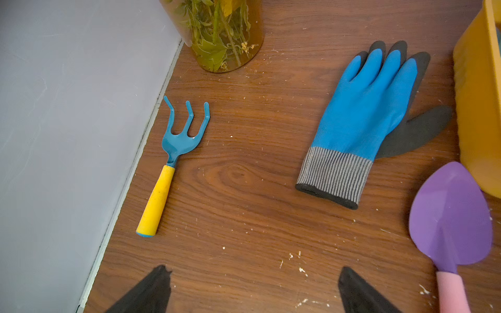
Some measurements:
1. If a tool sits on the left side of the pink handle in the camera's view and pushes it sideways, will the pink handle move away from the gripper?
yes
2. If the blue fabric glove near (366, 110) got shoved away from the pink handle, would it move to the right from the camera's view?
no
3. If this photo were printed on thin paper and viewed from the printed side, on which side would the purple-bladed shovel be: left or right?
right
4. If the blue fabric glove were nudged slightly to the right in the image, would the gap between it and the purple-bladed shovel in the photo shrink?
yes
